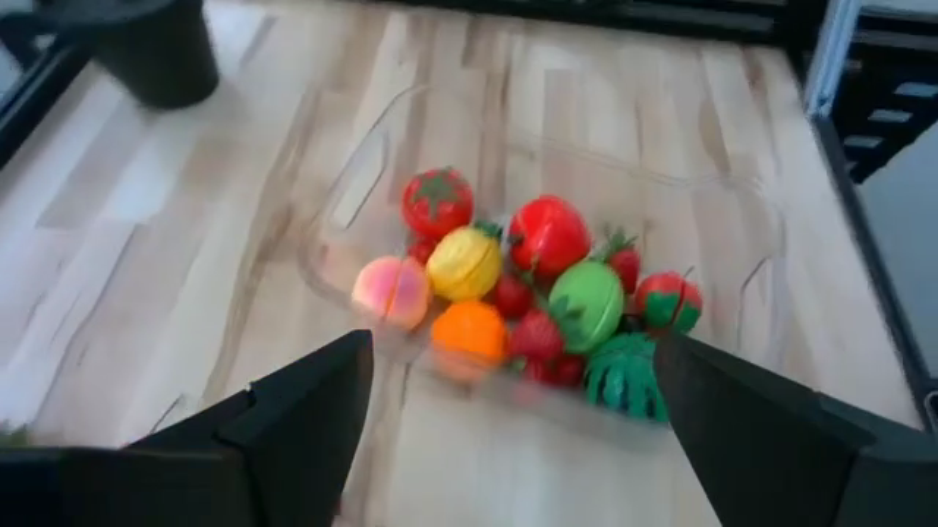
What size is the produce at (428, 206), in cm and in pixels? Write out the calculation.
Real span ≈ 5.4 cm
Edges: (404, 219), (470, 186)
Span in the image = √((470 − 404)² + (219 − 186)²) = 74 px
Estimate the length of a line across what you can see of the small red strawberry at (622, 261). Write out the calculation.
Real span ≈ 2.7 cm
Edges: (601, 261), (639, 261)
Span in the image = 639 − 601 = 38 px
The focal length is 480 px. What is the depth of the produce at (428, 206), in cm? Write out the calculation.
Depth = focal length × real span ÷ span in the image = 480 × 5.4 ÷ 74 = 35.0 cm
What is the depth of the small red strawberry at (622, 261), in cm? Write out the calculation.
Depth = focal length × real span ÷ span in the image = 480 × 2.7 ÷ 38 = 34.1 cm
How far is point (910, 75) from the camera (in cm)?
54.4
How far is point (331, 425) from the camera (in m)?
0.082
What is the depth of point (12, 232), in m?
0.362
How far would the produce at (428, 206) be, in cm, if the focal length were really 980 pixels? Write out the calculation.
Depth = focal length × real span ÷ span in the image = 980 × 5.4 ÷ 74 = 71.5 cm
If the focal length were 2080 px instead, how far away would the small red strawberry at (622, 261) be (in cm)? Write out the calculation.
Depth = focal length × real span ÷ span in the image = 2080 × 2.7 ÷ 38 = 147.8 cm
